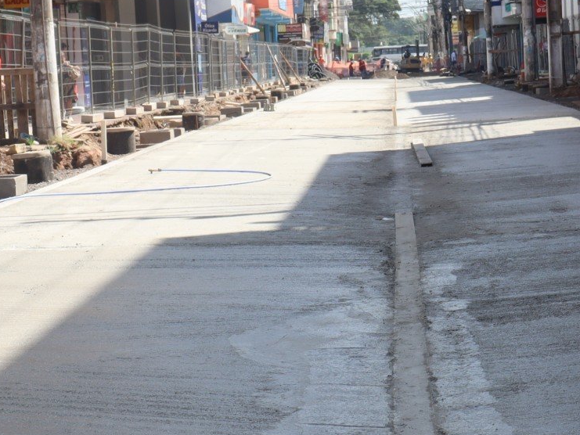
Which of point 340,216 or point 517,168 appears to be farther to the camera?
point 517,168

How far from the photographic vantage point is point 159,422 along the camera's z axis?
17.9 ft

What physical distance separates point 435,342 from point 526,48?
143 ft

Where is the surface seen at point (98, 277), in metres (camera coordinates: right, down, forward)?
(-1.22, 0.38, 8.89)

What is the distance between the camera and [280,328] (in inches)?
279

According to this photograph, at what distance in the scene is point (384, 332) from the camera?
22.6 feet

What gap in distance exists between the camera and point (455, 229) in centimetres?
1042

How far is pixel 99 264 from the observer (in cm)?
941

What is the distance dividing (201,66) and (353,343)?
3622cm

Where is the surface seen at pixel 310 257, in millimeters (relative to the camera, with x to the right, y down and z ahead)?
(140, 273, 9370)

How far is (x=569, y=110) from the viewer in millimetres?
27952

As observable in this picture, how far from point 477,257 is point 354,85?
5970cm

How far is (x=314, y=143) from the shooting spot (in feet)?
69.5

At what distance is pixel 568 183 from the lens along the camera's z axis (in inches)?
510

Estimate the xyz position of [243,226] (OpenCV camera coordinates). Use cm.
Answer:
(-37, 7, 1111)

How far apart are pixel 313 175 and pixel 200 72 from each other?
2710 cm

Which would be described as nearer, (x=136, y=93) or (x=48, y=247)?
(x=48, y=247)

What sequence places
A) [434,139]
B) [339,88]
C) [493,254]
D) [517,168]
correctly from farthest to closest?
[339,88], [434,139], [517,168], [493,254]

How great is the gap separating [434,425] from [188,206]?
7.63 metres

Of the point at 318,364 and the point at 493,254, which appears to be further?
the point at 493,254

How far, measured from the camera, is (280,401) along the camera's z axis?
568 cm

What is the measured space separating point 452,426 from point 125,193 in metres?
9.40

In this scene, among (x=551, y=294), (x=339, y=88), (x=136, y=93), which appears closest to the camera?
(x=551, y=294)
